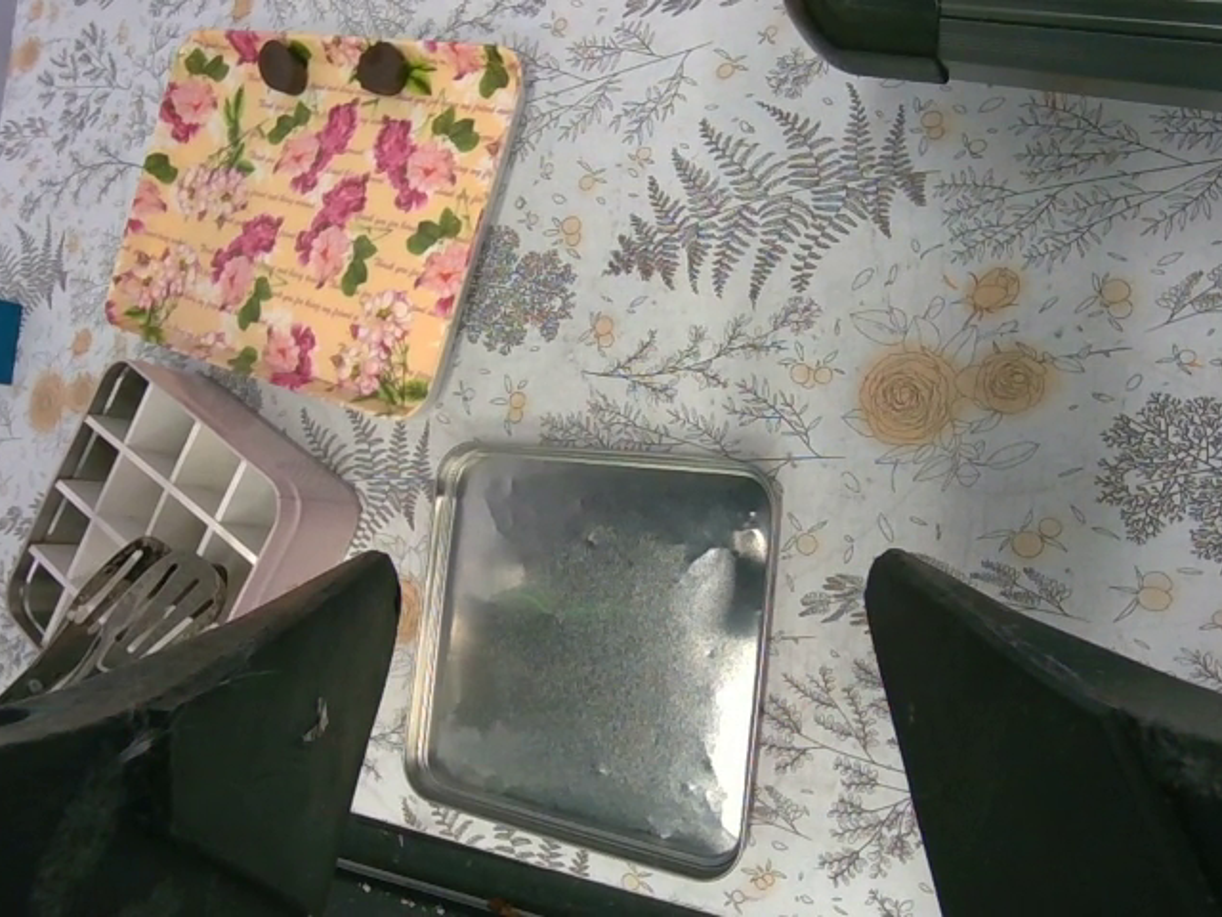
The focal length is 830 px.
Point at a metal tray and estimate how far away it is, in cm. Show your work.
Pixel: (602, 549)
Edge pixels: (570, 841), (616, 454)
Span in the image = sqrt((616 - 570)^2 + (841 - 454)^2) = 390 px
Actual span ≈ 18.8 cm
Depth = focal length * actual span / span in the image = 830 * 18.8 / 390 = 40.0 cm
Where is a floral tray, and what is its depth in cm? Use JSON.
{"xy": [316, 191], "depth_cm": 50.7}
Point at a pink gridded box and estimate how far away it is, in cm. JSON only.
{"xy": [180, 469], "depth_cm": 46.2}
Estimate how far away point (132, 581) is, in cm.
44.1
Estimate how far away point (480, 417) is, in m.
0.445
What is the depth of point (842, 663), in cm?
35.4
